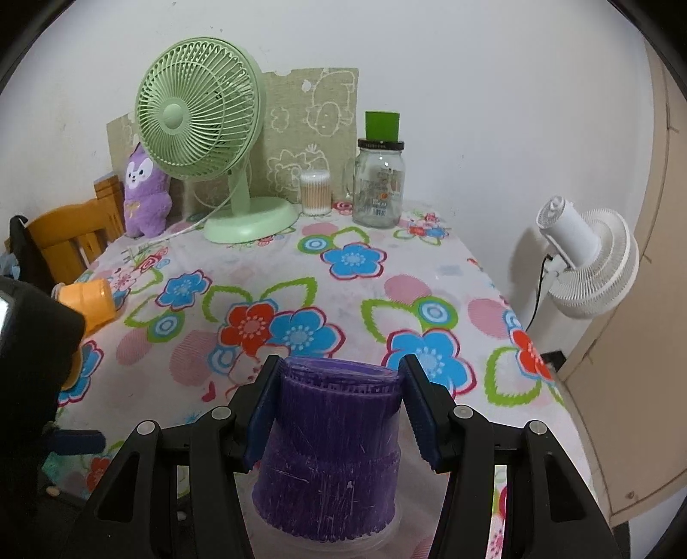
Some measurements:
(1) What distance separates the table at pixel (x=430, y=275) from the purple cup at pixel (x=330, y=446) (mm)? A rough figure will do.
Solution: 267 mm
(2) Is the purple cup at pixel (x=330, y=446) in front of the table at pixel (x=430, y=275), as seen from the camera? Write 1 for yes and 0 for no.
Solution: 1
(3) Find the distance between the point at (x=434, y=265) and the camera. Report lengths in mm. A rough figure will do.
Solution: 330 mm
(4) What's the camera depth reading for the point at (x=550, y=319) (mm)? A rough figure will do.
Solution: 817 mm
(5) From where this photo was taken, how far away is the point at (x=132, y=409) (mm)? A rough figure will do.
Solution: 158 mm
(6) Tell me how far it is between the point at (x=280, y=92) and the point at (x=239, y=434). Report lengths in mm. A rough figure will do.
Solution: 537 mm
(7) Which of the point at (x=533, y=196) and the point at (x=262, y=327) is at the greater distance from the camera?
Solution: the point at (x=533, y=196)
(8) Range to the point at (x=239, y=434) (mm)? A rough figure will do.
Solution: 65 mm
